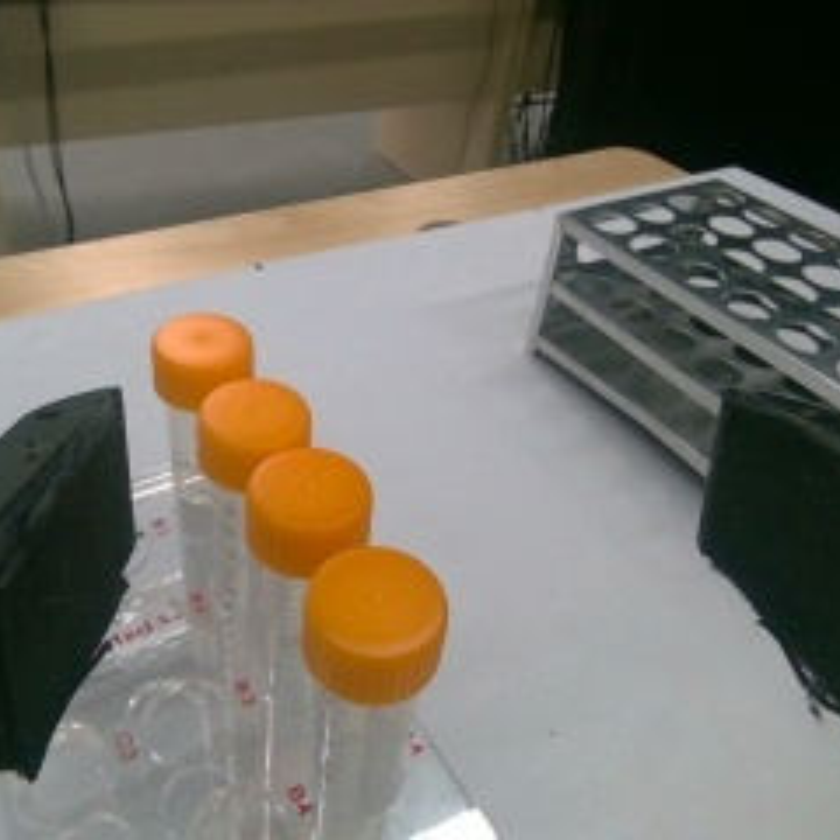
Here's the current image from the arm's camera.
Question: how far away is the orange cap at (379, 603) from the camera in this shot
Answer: ~10.7 centimetres

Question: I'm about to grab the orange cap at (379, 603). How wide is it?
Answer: ~1.9 centimetres

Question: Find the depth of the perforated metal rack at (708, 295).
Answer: ~27.9 centimetres

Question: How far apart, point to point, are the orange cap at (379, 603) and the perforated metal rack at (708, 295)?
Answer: ~22.7 centimetres

